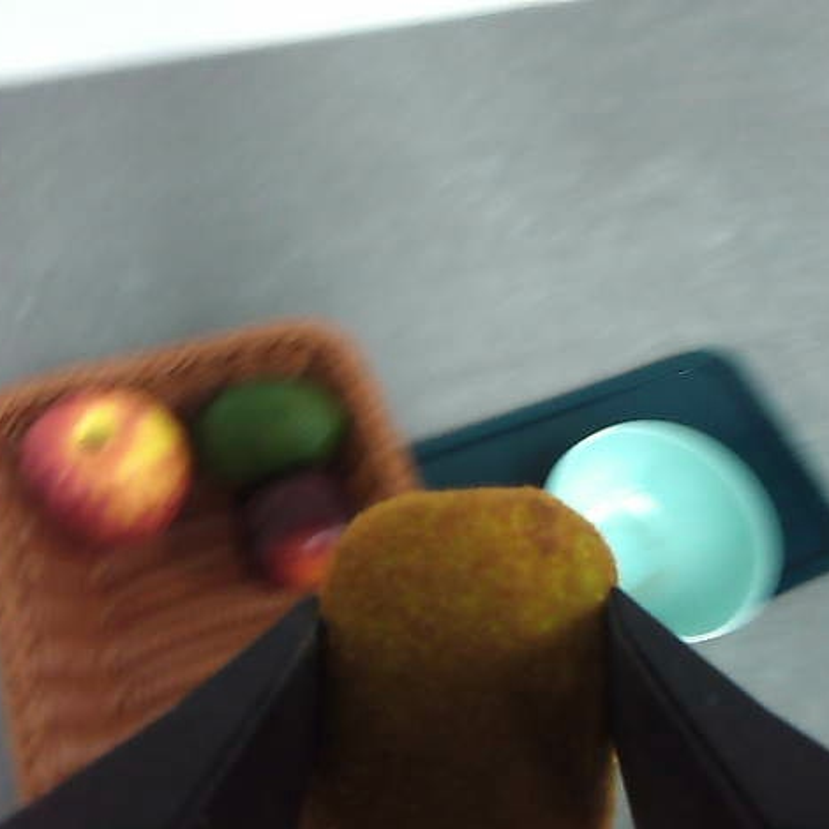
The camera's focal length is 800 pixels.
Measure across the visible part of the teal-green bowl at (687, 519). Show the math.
Real size ≈ 12.4 cm
Edges: (610, 427), (751, 616)
Size in the image = √((751 - 610)² + (616 - 427)²) = 236 px
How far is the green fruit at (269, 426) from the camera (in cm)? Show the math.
Real size ≈ 7.6 cm
Edges: (198, 446), (340, 407)
Size in the image = √((340 - 198)² + (446 - 407)²) = 147 px
Distance = focal length × real size / size in the image = 800 × 7.6 / 147 = 41.4 cm
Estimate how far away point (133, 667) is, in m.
0.39
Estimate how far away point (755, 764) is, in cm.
7.6
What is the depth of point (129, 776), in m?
0.08
